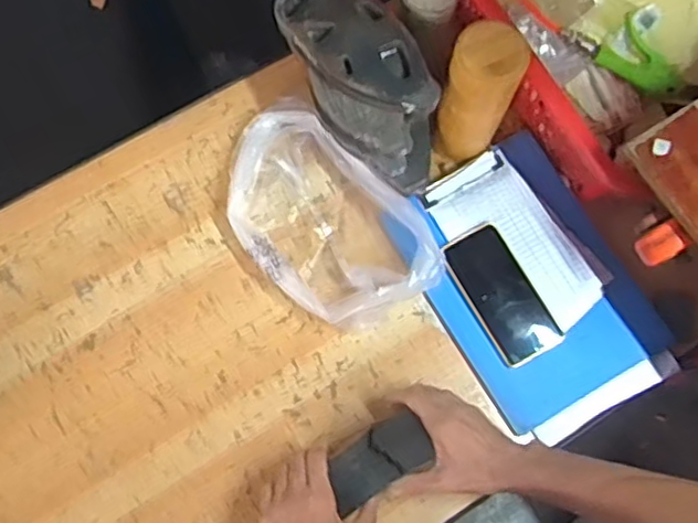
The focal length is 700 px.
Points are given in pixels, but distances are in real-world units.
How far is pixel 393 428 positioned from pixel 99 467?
343mm

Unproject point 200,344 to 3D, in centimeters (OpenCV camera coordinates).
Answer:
(-17.8, 10.0, 83.8)

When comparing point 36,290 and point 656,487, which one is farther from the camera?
point 36,290

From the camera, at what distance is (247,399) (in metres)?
0.82

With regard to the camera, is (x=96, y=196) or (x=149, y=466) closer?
(x=149, y=466)

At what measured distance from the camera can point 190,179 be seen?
2.952 ft

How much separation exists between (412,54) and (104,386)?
0.52 meters

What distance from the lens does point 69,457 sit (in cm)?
79.9

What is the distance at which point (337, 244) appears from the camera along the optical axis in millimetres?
884

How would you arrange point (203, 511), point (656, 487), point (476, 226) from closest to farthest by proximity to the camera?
point (656, 487), point (203, 511), point (476, 226)

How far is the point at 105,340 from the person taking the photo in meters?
0.83

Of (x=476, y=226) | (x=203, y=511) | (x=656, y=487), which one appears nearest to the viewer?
(x=656, y=487)

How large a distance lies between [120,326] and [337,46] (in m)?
0.41

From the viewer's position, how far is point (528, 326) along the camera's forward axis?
0.83 m

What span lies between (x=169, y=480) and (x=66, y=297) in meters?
0.25

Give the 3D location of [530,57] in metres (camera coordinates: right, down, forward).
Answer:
(0.194, -0.218, 0.748)

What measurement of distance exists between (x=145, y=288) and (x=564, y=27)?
0.60 m

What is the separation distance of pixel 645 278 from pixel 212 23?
140.7 cm

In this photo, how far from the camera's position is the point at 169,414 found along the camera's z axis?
81.3cm

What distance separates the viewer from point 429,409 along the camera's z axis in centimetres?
72.8

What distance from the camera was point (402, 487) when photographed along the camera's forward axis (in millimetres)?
720

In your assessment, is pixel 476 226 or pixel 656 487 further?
pixel 476 226

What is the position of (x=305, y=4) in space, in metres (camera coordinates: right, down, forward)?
(-0.049, -0.289, 0.788)
